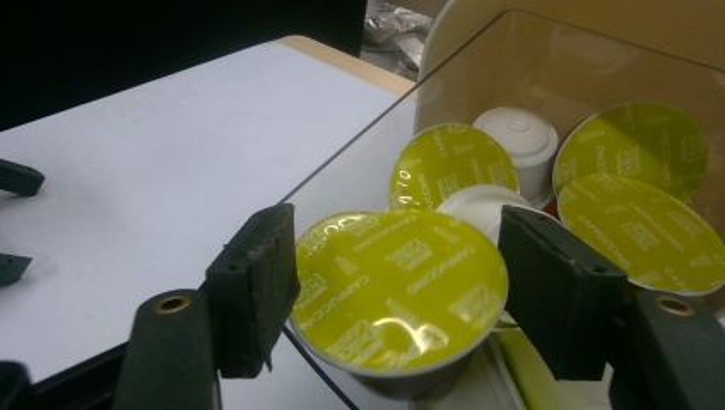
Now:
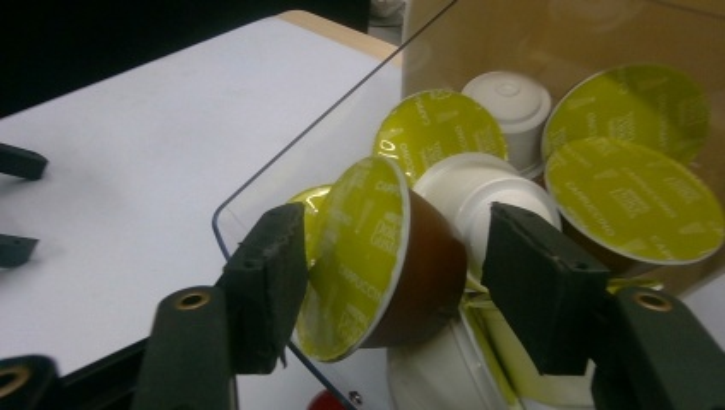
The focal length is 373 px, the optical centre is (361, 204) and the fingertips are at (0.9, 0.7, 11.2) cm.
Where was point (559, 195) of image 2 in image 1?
[574, 228]
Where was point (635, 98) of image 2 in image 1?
[641, 133]
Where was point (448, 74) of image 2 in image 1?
[459, 108]
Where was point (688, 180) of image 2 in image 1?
[689, 215]
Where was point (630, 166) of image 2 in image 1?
[635, 201]
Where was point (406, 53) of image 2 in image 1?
[421, 89]
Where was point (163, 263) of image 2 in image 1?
[160, 286]
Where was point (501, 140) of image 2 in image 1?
[513, 174]
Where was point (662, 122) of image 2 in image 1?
[666, 156]
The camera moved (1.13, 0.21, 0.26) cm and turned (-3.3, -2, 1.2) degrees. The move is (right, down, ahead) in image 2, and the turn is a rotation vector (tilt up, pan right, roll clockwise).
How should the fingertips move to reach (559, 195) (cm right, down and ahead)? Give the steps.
In image 1: (574, 228)
Lens distortion: small
With the camera's turn undone = (574, 228) rotated by (3.3, 2, -1.2) degrees = (591, 202)
Disparity in x = 591 - 559 = 32 px
Pixels from centre = 591 - 361 = 230 px
Depth = (focal length × move right - pixels from centre × move ahead) / disparity = (373 × 1.13 - 230 × 0.26) / 32 = (421.49 - 59.8) / 32 = 361.69 / 32 = 11.3 cm
Right of the camera = (x - centre x) × depth / focal length = (559 - 361) × 11.3 / 373 = 6.0 cm
Down from the camera = (y - centre y) × depth / focal length = (195 - 204) × 11.3 / 373 = -0.3 cm
Offset = (right, down, depth) - fingertips = (6.0, -0.3, 11.3) - (0.9, 0.7, 11.2) = (5.1, -1.0, 0.1) cm
Between the fingers? no
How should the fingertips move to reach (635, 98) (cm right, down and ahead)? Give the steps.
In image 1: (641, 133)
Lens distortion: small
With the camera's turn undone = (641, 133) rotated by (3.3, 2, -1.2) degrees = (664, 102)
Disparity in x = 664 - 635 = 29 px
Pixels from centre = 664 - 361 = 303 px
Depth = (focal length × move right - pixels from centre × move ahead) / disparity = (373 × 1.13 - 303 × 0.26) / 29 = (421.49 - 78.78) / 29 = 342.71 / 29 = 11.8 cm
Right of the camera = (x - centre x) × depth / focal length = (635 - 361) × 11.8 / 373 = 8.7 cm
Down from the camera = (y - centre y) × depth / focal length = (98 - 204) × 11.8 / 373 = -3.4 cm
Offset = (right, down, depth) - fingertips = (8.7, -3.4, 11.8) - (0.9, 0.7, 11.2) = (7.8, -4.1, 0.6) cm
Between the fingers? no
